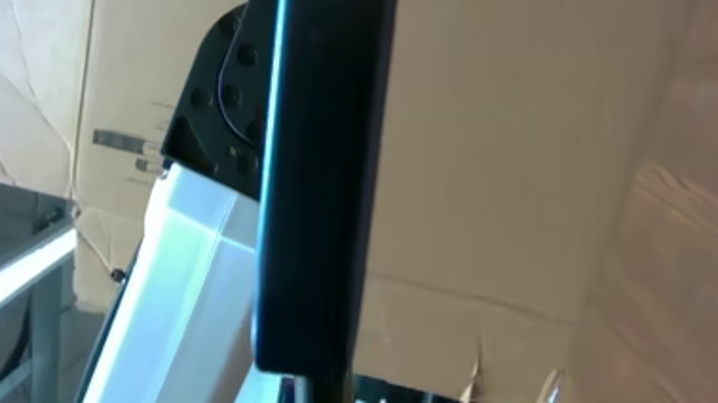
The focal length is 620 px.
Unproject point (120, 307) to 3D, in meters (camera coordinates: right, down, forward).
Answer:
(-0.090, 0.040, 0.227)

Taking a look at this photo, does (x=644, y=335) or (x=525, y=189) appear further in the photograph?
(x=525, y=189)

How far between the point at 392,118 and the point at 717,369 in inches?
16.48

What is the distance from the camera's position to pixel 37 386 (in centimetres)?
369.8

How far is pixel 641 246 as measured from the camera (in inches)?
25.98

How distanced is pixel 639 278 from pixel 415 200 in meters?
0.262

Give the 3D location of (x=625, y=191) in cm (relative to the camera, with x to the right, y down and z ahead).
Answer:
(31.2, -1.1, 73.1)

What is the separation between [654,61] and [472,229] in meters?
0.272

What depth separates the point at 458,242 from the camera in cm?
76.1

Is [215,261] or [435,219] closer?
[215,261]

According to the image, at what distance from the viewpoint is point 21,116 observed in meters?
0.760

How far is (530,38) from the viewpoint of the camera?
701 mm

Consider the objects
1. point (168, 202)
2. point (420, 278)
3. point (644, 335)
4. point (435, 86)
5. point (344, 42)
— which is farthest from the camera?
point (420, 278)

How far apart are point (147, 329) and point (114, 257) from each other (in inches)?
24.54

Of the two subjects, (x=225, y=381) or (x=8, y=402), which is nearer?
(x=225, y=381)

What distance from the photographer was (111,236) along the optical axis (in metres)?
0.791

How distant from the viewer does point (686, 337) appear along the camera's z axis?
0.529 meters

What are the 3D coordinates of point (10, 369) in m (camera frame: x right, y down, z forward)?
(-2.090, 1.009, 3.559)

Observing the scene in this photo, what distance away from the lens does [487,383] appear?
2.629ft

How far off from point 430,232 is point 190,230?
56.8cm

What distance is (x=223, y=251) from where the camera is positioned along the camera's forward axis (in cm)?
21.4

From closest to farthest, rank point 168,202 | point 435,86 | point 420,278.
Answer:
point 168,202 → point 435,86 → point 420,278

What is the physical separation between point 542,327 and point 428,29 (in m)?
0.391
